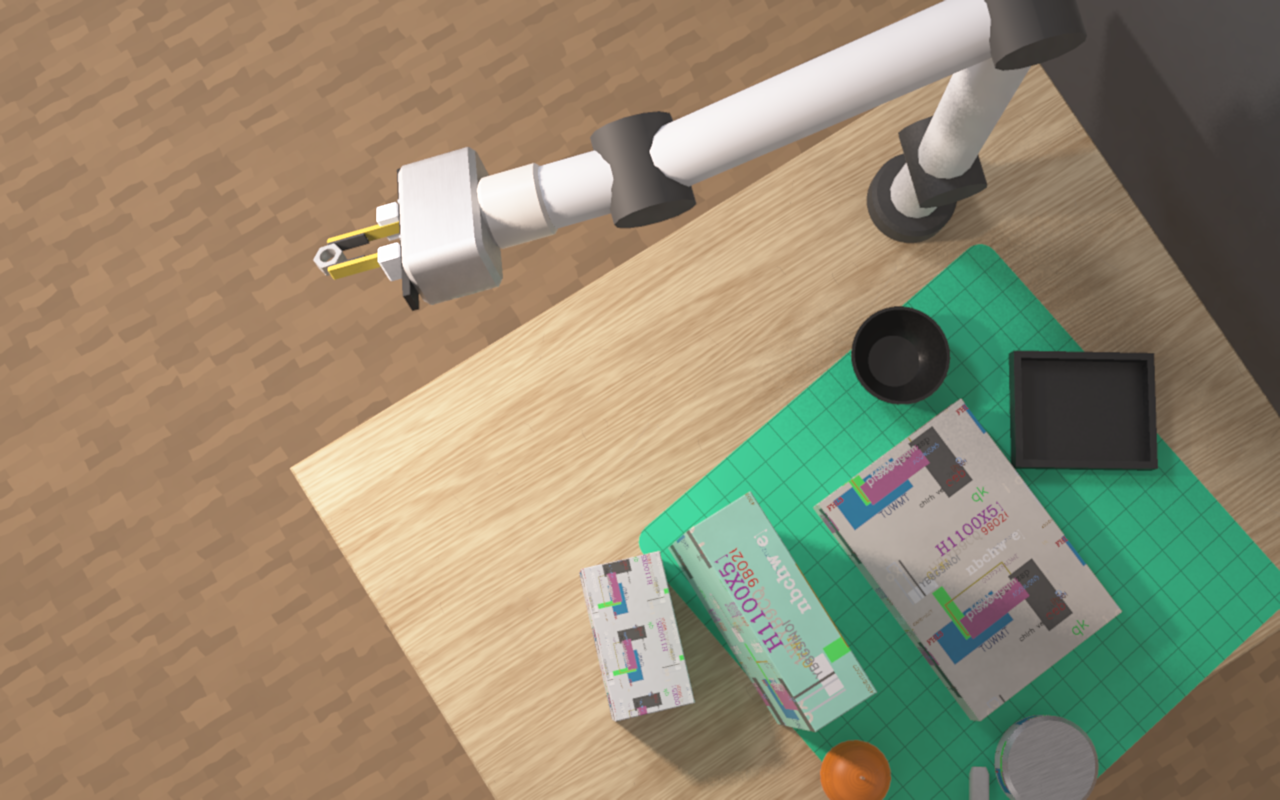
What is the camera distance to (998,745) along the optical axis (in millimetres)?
1649

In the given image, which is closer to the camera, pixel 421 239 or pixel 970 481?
pixel 421 239

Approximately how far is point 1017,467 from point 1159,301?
211 millimetres

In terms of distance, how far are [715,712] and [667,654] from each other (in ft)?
0.330

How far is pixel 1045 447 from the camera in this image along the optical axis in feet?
5.559

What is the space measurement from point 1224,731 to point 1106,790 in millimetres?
174

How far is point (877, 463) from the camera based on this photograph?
5.416 ft

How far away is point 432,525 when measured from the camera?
65.14 inches

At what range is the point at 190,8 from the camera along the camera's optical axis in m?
2.471

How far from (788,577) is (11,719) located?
1.284m

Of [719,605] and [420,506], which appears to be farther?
[420,506]

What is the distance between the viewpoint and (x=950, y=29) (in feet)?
3.880

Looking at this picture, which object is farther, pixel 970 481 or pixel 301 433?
pixel 301 433

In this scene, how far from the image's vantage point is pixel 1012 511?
65.03 inches

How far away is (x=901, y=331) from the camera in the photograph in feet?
5.569

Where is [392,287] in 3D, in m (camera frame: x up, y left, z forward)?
(0.146, 0.322, 2.433)

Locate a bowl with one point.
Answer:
[900, 355]

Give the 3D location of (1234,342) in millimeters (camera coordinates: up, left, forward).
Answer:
(62, -644, 2024)
